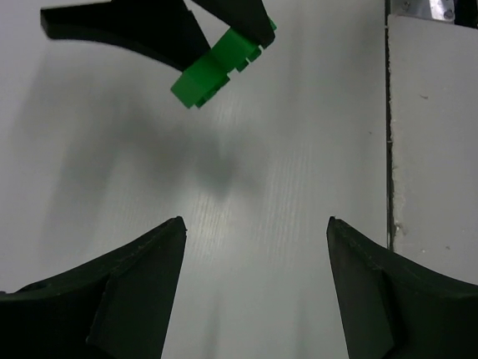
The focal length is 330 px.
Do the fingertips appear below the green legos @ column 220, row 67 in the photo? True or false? True.
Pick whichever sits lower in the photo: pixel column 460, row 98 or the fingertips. In the photo, the fingertips appear lower than pixel column 460, row 98.
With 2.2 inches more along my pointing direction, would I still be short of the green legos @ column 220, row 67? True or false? True.
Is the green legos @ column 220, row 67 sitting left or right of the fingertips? Left for the green legos @ column 220, row 67.
